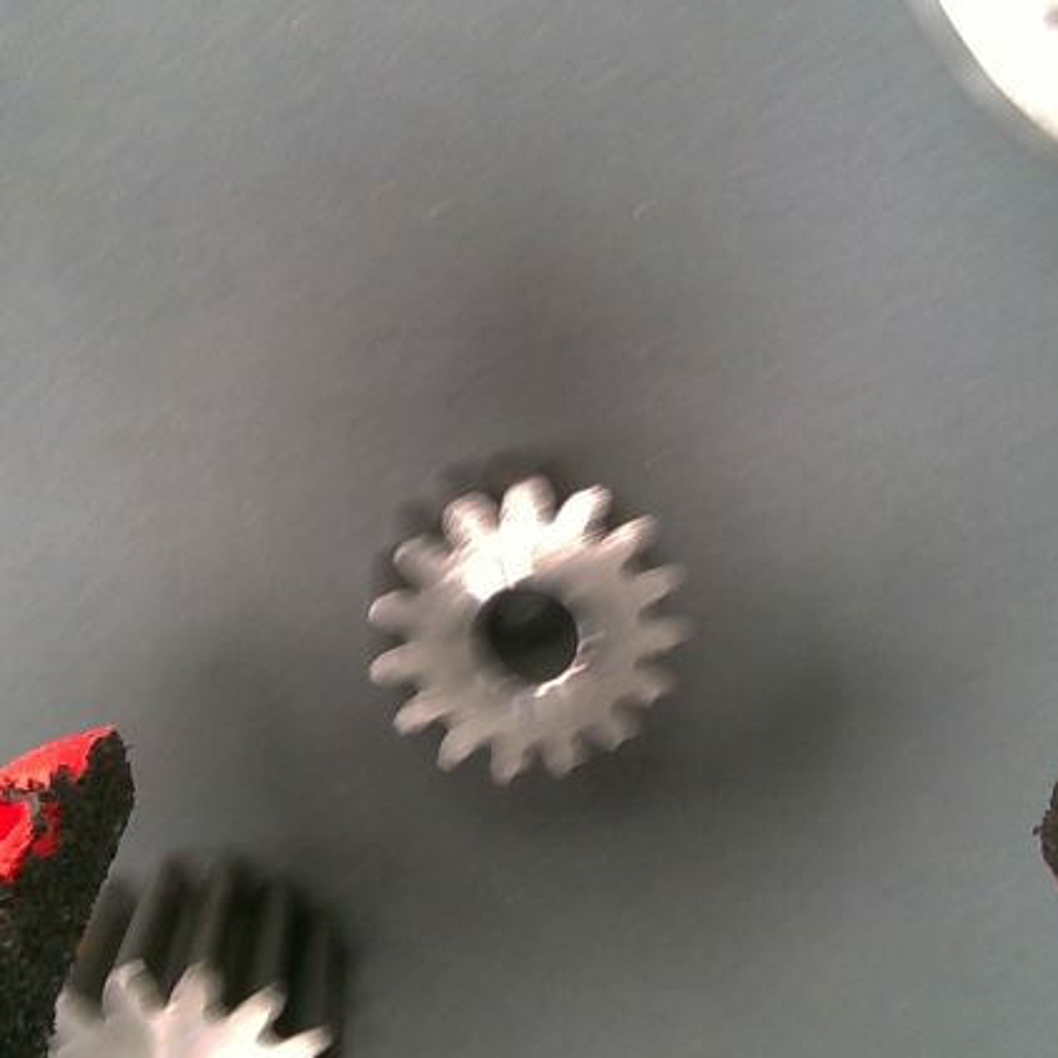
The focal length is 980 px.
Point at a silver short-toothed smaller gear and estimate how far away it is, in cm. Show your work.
Position in the image: (535, 567)
Opposite edges: (414, 687), (642, 567)
Size in the image = √((642 − 414)² + (687 − 567)²) = 258 px
True size ≈ 3.5 cm
Depth = focal length × true size ÷ size in the image = 980 × 3.5 ÷ 258 = 13.3 cm
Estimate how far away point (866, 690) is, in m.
0.17
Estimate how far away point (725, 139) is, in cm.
14.2
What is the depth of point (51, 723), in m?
0.15
